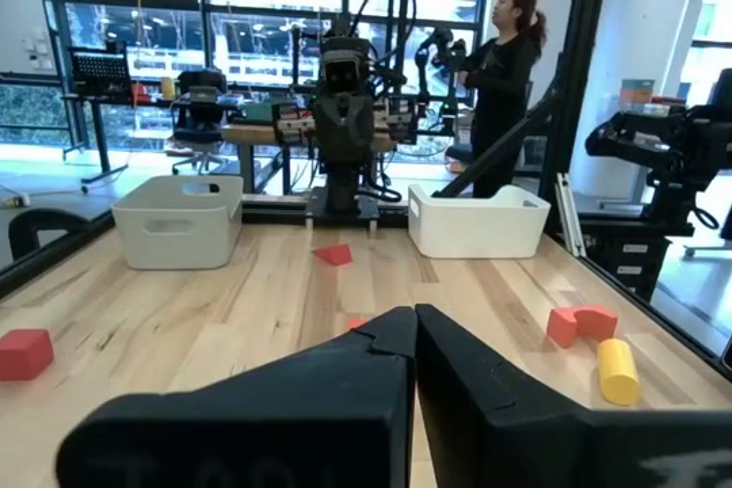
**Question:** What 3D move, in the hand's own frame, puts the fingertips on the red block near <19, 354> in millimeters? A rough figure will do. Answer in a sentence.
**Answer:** The fingertips need to go 292 millimetres left, 143 millimetres down and 200 millimetres forward.

